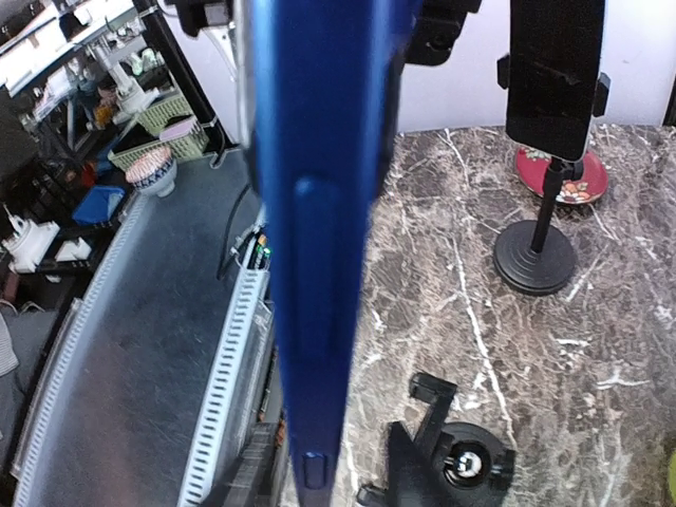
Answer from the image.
[request] Specify the displacement of the fingertips to the phone at (557, 36), resolved along the gripper's left-right, up-down and forward-back axes.
[reply] Right by 15.4 centimetres, then up by 14.3 centimetres, then forward by 16.5 centimetres
[request] Would the gripper have to move left or right to meet the clamp stand at (533, 256)?
[reply] Right
[request] Along the viewing direction, how far away is the clamp stand at (533, 256)?
[reply] 39.9 centimetres
